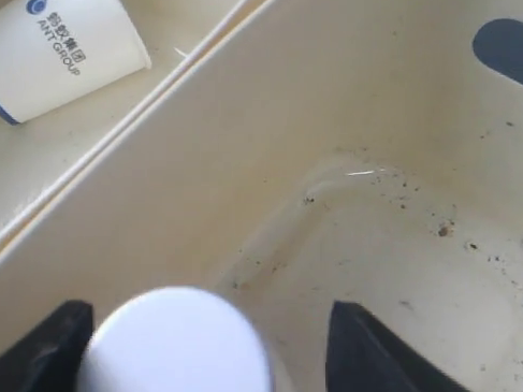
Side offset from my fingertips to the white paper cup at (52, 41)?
To be in line with the white paper cup at (52, 41), the fingertips should slide 0.081 m left.

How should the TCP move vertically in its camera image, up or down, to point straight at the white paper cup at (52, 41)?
In the wrist camera frame, the gripper points at the white paper cup at (52, 41) by going up.

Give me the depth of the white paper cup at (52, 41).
From the look of it, the white paper cup at (52, 41) is 0.272 m from the camera.

